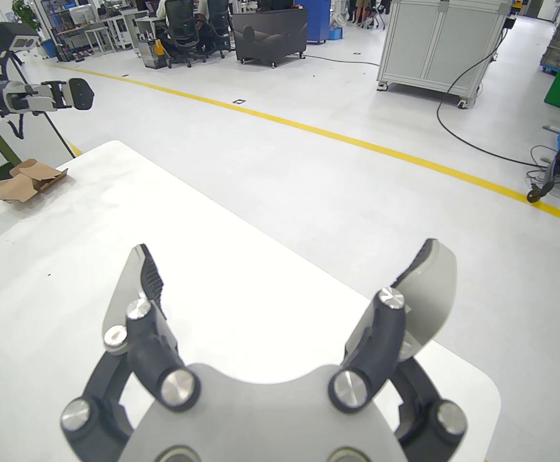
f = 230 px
How far does the surface at x=322, y=157 sit from the carton located at x=25, y=181? Round it. Spell it out. one hundred fifty centimetres
Please tell me whether the carton located at x=25, y=181 or the surface at x=322, y=157 is farther from the camera. the surface at x=322, y=157
If I'm looking through this camera, how far away is the surface at x=240, y=372? Round it. Spell it out. twenty-eight centimetres
What depth does the camera see the surface at x=265, y=379 at? Round it. Spell it out. twenty-seven centimetres
Nearer to camera: the surface at x=240, y=84, or the surface at x=335, y=243? the surface at x=335, y=243
What's nearer the camera in this picture, the surface at x=187, y=97 or the surface at x=463, y=64? the surface at x=463, y=64
The surface at x=187, y=97 from the surface at x=335, y=243, distance? Round it. Spell it out. two hundred thirty-six centimetres
Q: distance between the surface at x=240, y=372 and the surface at x=265, y=379? Round it. Spell it out. three centimetres
